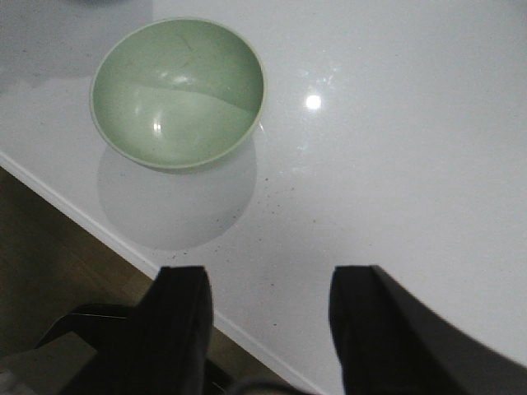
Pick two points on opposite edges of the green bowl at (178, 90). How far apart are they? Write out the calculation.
Actual size ≈ 12.9 cm
Opposite edges: (90, 93), (263, 93)
Apparent size = 263 - 90 = 173 px
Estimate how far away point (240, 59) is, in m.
0.333
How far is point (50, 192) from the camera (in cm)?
34.7
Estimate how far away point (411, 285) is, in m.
0.320
